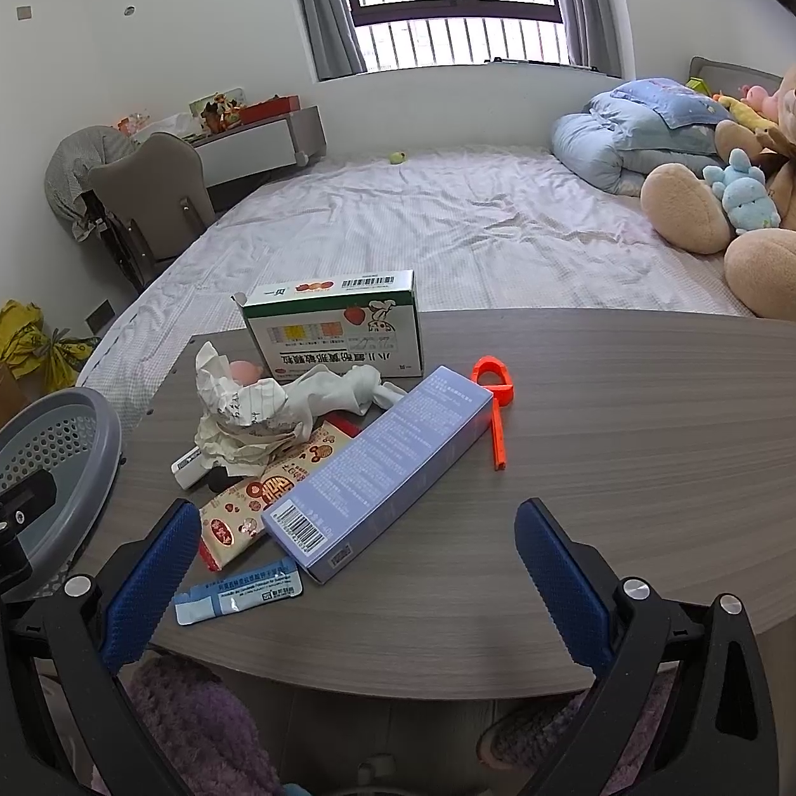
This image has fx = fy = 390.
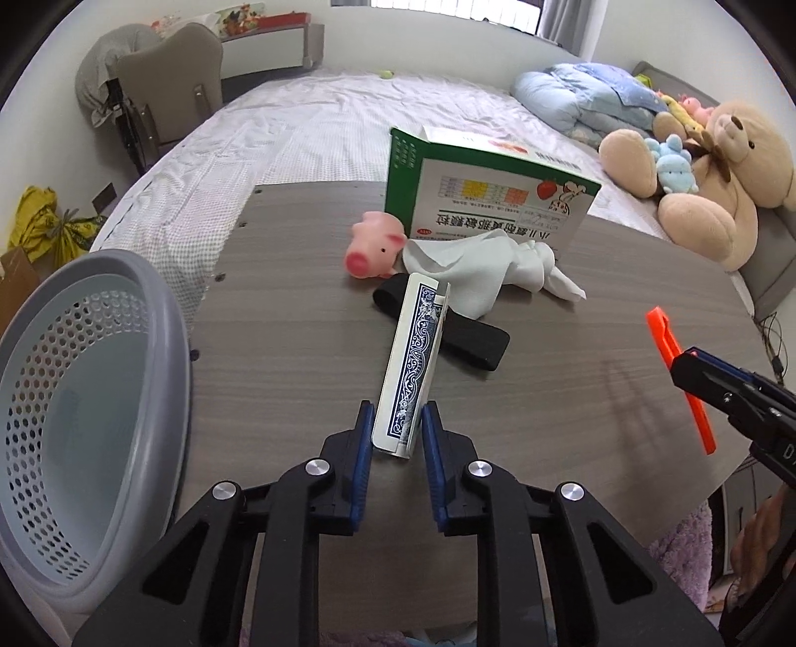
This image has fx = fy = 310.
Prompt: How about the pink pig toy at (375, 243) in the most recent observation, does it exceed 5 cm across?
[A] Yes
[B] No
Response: B

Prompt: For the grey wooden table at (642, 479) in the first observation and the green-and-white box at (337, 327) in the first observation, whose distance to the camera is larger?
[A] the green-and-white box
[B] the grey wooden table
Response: A

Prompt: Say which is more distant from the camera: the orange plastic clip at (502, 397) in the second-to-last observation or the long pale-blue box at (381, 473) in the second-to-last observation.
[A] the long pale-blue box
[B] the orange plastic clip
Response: B

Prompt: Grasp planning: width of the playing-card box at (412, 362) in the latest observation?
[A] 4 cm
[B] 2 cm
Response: B

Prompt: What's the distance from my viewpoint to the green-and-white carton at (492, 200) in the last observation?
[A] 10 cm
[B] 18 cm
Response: B

